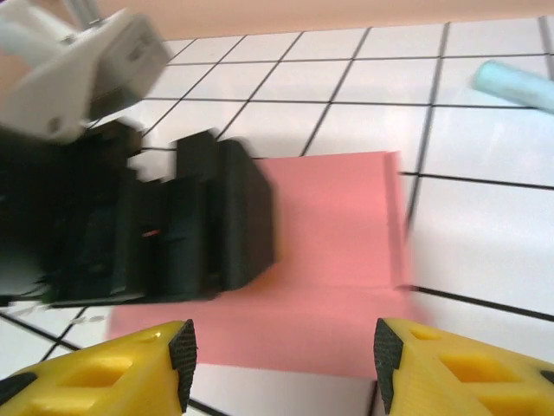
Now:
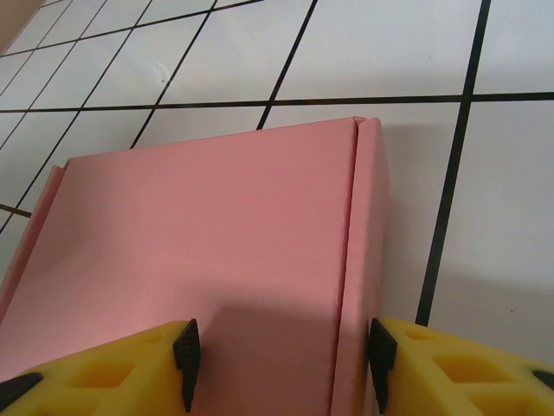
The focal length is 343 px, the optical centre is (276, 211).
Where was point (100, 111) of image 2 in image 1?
[154, 150]
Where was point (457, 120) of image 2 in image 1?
[413, 184]
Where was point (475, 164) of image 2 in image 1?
[423, 205]
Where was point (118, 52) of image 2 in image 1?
[166, 113]
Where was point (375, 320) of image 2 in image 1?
on the gripper
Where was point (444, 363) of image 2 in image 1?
on the gripper
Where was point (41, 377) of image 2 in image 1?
on the gripper
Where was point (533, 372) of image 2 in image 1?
on the gripper
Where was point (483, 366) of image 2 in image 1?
on the gripper
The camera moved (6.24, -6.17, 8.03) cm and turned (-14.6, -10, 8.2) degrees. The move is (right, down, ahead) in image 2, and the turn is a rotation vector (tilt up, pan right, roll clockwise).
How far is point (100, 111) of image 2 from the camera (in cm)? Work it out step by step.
In image 1: (154, 150)
Lens distortion: small
Corrected for the turn = (154, 150) rotated by (14.6, 10, -8.2) degrees = (198, 74)
Parallax in x = 198 - 100 = 98 px
Pixels from centre = 198 - 276 = -78 px
Depth = (focal length * move right - pixels from centre * move ahead) / parallax = (343 * 6.24 - (-78) * 8.03) / 98 = (2140.32 - (-626.34)) / 98 = 2766.66 / 98 = 28.2 cm
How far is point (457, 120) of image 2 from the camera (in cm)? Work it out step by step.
In image 1: (413, 184)
Lens distortion: small
Corrected for the turn = (413, 184) rotated by (14.6, 10, -8.2) degrees = (488, 57)
Parallax in y = 57 - 120 = -63 px
Pixels from centre = 57 - 211 = -154 px
Depth = (focal length * move down - pixels from centre * move ahead) / parallax = (343 * (-6.17) - (-154) * 8.03) / (-63) = (-2116.31 - (-1236.62)) / (-63) = -879.69 / (-63) = 14.0 cm
